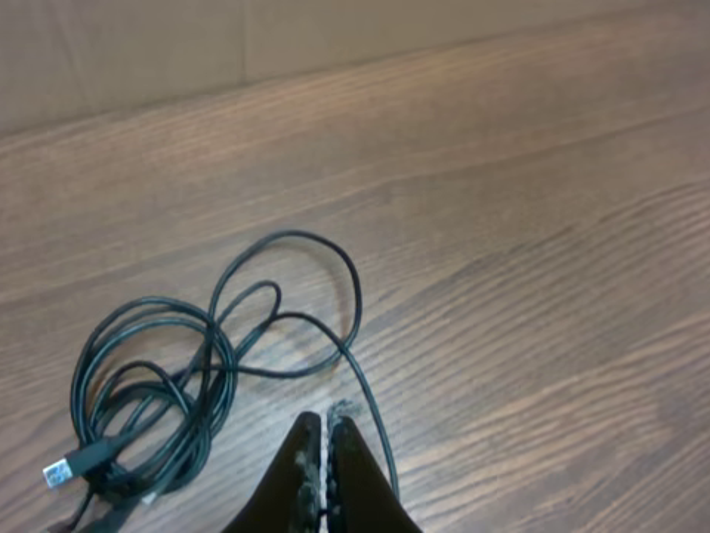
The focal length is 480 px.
depth at point [191, 387] (millimeters) = 337
d(point [536, 456], point [191, 387]) (millimeters) = 256
3D dist point [627, 114] to point [22, 25] (millimeters) = 595
